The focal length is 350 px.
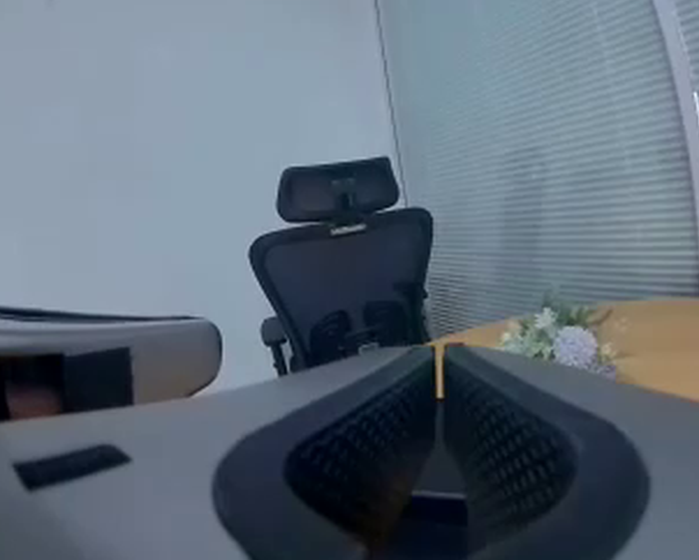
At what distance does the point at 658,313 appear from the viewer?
1.686 feet

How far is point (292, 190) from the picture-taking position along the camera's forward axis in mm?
877

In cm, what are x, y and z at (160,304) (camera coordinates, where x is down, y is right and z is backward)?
(10.9, -67.9, -128.2)

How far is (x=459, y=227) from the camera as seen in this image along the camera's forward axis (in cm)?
115.0

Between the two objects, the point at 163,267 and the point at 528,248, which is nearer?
the point at 528,248

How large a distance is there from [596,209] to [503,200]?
0.295 meters

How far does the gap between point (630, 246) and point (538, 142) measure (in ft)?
1.199

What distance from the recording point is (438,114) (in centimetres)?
108.1

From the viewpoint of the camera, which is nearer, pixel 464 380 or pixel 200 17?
pixel 464 380

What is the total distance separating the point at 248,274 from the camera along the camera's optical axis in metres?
1.391

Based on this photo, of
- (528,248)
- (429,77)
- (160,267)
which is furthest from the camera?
(160,267)

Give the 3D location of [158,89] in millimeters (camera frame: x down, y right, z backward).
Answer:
(-656, -753, -1157)

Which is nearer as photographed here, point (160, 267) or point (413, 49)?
point (413, 49)

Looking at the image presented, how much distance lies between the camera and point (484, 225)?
104.5cm

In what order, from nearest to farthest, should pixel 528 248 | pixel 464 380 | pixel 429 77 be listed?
pixel 464 380
pixel 528 248
pixel 429 77

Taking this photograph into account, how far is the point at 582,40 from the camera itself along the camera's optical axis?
570mm

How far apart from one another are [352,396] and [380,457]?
0.072 feet

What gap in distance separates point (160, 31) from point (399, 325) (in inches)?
55.16

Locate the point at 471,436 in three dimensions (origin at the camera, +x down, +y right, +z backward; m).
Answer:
(0.047, 0.033, -0.099)

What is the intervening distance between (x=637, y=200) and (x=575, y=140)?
0.216m

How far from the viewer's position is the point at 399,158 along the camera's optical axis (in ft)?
4.403

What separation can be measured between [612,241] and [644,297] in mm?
156

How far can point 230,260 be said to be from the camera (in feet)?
4.459
